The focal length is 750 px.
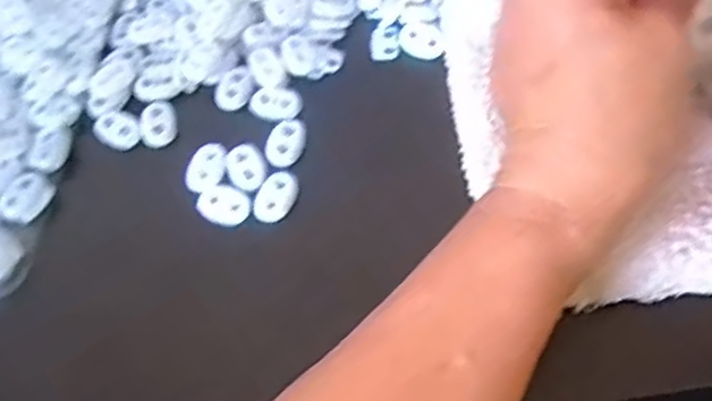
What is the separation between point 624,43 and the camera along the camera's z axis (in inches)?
9.44

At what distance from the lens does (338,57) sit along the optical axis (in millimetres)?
357

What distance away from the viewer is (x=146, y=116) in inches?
13.66

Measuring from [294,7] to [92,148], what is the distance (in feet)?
0.379

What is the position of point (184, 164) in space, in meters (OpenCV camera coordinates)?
(-0.076, -0.016, 0.334)

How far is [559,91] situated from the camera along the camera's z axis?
0.248 metres

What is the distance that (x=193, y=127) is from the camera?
1.132ft

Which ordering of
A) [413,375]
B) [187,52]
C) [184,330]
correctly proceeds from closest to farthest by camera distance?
[413,375] → [184,330] → [187,52]

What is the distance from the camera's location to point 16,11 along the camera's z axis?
0.360 metres

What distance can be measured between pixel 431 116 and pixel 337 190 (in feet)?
0.184

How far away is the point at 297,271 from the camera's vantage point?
1.020ft

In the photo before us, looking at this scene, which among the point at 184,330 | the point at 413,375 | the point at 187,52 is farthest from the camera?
the point at 187,52

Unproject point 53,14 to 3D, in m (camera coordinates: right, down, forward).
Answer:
(-0.148, -0.091, 0.369)

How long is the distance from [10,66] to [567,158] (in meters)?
0.262

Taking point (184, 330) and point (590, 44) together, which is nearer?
point (590, 44)

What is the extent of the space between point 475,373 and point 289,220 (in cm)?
11.8

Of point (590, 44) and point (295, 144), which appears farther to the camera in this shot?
point (295, 144)

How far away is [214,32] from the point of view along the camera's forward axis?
360mm

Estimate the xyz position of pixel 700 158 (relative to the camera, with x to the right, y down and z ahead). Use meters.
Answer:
(0.139, -0.017, 0.304)

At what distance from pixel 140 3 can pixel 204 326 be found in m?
0.172

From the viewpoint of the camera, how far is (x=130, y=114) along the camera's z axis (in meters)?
0.348

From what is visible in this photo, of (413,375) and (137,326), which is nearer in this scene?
(413,375)

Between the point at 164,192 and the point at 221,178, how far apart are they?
2.6 centimetres
